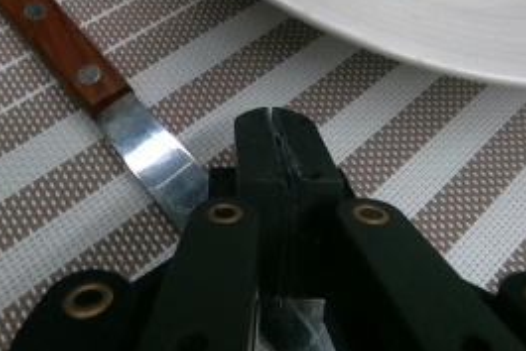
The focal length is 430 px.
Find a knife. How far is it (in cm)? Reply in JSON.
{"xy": [163, 165], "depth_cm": 10.9}
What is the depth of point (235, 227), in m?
0.065
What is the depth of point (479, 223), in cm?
11.2
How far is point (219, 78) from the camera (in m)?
0.125
